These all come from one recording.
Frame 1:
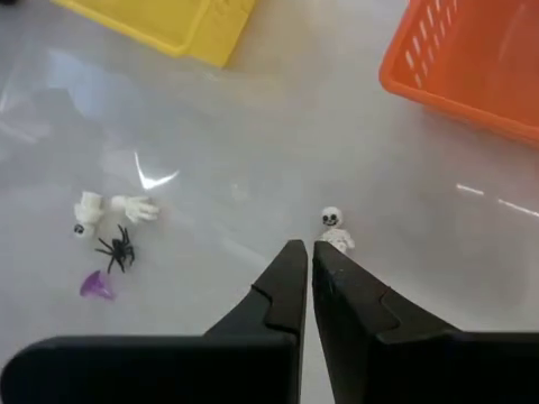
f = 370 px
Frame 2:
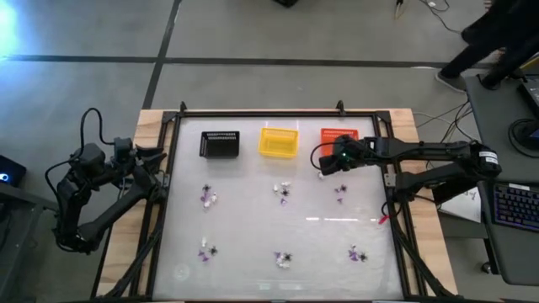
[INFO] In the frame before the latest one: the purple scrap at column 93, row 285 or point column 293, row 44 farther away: purple scrap at column 93, row 285
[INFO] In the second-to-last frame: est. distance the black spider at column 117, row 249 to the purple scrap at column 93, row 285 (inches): 1.4
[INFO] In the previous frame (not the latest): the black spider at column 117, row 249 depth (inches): 10.7
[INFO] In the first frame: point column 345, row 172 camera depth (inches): 8.4
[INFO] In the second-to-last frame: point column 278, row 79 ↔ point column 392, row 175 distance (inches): 3.6
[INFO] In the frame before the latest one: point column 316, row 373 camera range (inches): 8.5
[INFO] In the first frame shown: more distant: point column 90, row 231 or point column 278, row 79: point column 90, row 231
